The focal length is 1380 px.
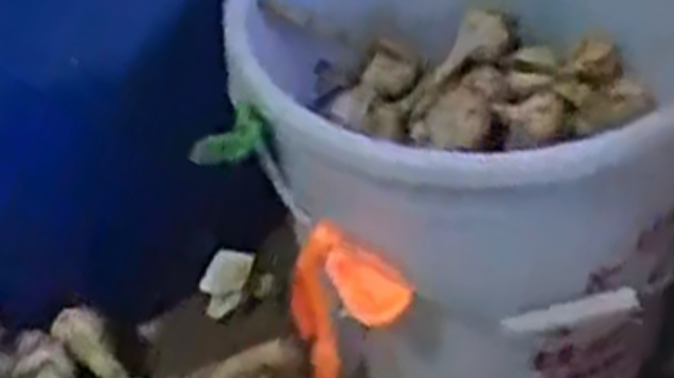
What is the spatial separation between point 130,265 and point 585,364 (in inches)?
13.55

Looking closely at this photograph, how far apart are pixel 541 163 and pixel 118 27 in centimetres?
30.7

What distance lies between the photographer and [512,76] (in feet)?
2.631

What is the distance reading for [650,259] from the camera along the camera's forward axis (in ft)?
2.301

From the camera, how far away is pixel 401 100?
81.4 cm

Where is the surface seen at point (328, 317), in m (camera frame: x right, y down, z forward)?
(-0.004, 0.069, 0.741)

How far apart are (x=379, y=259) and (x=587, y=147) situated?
0.129 meters

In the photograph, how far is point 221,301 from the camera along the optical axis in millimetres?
935

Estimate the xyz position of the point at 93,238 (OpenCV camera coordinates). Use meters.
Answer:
(-0.162, 0.034, 0.941)

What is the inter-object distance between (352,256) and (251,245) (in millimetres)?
241

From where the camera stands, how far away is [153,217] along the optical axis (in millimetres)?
922

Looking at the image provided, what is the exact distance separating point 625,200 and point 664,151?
0.033 m

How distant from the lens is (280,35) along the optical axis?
2.659 ft

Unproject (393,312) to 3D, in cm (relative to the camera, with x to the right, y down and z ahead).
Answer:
(2.8, 6.1, 68.0)

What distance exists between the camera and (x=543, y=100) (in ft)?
2.624

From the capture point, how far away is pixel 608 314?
2.307 feet

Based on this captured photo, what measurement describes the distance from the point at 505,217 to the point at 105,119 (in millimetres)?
319

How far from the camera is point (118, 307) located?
978 millimetres
